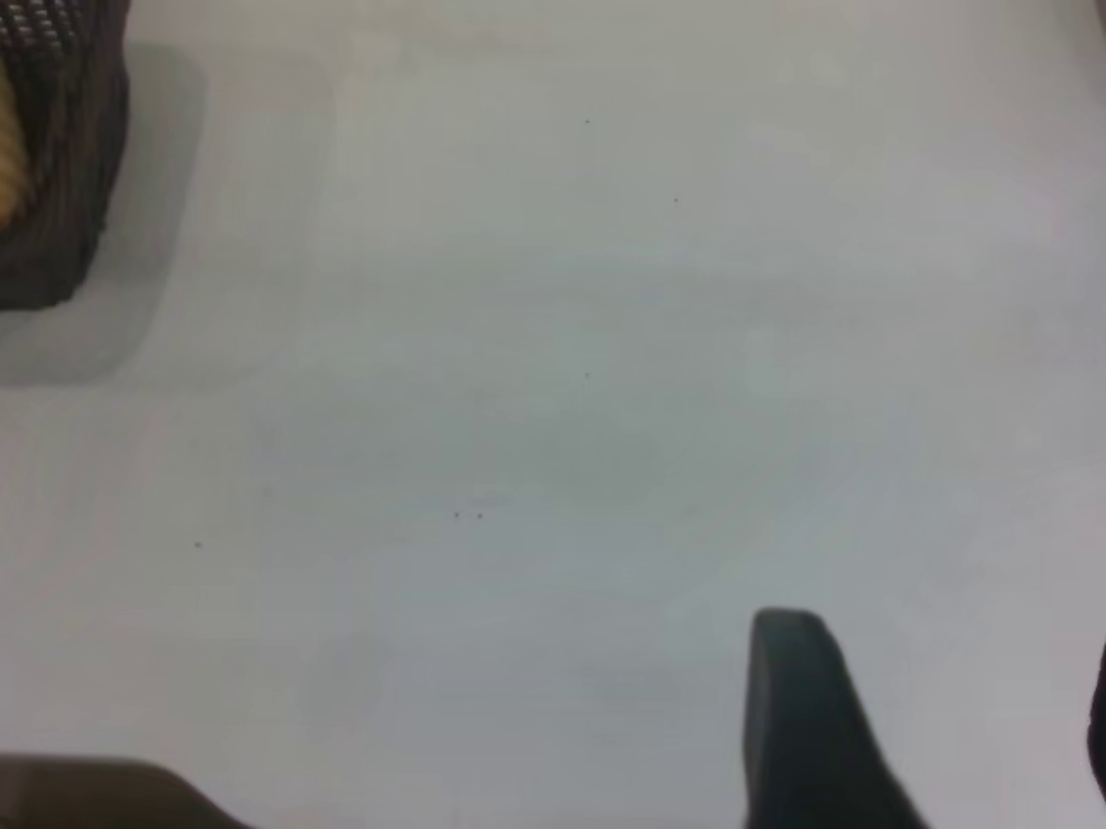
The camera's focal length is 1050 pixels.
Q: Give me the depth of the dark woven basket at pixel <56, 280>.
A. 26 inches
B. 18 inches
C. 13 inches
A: B
